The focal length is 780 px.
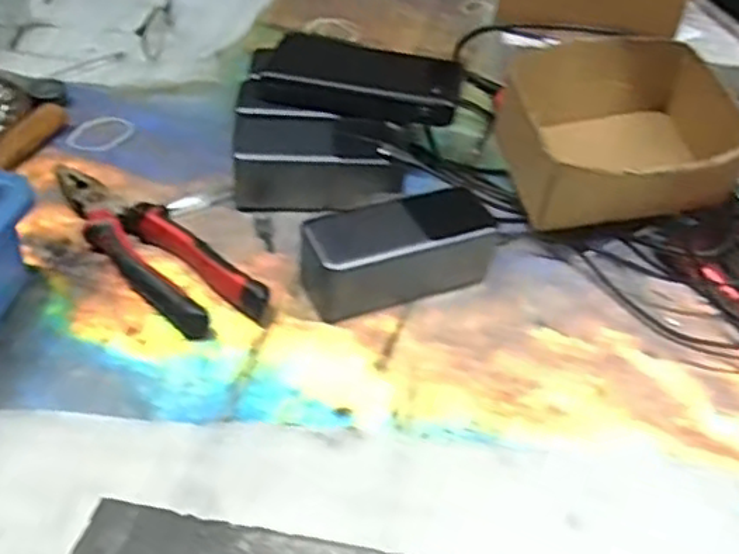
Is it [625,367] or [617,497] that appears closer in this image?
[617,497]

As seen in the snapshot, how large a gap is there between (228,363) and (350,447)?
9.7 centimetres

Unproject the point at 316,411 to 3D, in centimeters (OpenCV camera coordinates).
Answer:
(-3.1, 8.0, 46.4)

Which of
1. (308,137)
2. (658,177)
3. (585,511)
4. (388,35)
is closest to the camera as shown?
(585,511)

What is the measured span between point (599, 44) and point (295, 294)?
293mm

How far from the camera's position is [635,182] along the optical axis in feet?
1.74

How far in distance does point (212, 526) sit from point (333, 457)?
0.354ft

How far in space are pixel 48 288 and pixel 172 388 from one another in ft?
0.42

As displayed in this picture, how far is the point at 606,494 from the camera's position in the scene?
1.440 ft

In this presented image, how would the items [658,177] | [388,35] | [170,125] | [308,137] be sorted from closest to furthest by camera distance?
[658,177] → [308,137] → [170,125] → [388,35]

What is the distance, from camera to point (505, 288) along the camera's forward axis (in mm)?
560

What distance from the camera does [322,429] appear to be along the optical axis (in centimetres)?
45.3

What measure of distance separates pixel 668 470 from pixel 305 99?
0.37 m

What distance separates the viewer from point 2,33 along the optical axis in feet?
2.35

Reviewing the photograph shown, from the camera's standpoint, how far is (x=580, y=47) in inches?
22.87

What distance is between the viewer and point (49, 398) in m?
0.45

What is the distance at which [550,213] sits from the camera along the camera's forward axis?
542 millimetres

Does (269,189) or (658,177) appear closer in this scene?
(658,177)

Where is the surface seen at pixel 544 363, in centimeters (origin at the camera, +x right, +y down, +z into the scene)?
(11.2, 5.6, 50.3)

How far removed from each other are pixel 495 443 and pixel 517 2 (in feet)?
1.21

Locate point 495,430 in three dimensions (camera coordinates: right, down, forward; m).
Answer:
(0.075, 0.091, 0.465)

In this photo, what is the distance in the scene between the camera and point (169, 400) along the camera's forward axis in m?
0.46

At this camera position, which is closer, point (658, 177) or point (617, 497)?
point (617, 497)
